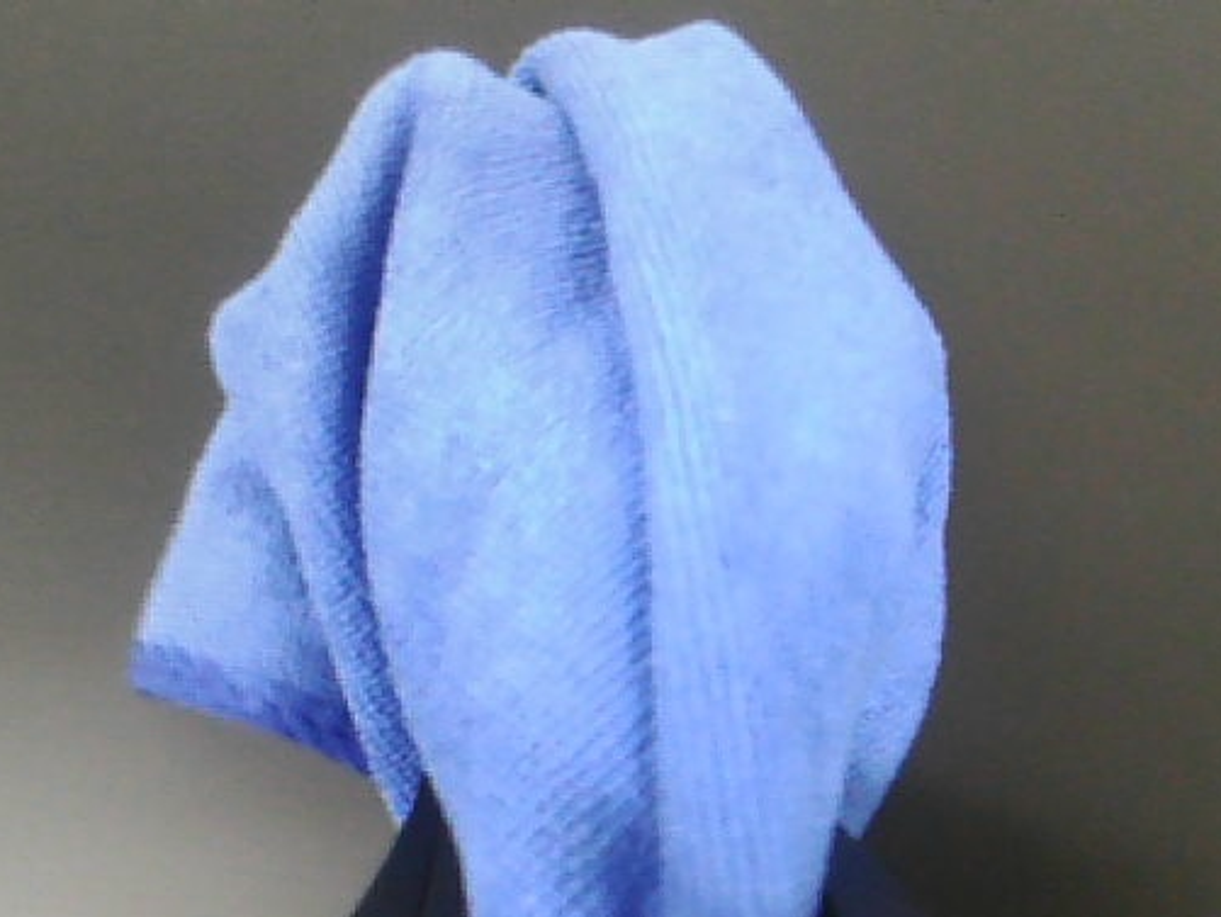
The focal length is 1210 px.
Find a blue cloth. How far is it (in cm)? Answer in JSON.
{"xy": [560, 524], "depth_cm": 9.7}
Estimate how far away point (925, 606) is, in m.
0.150
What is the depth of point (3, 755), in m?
0.156
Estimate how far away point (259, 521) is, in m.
0.127
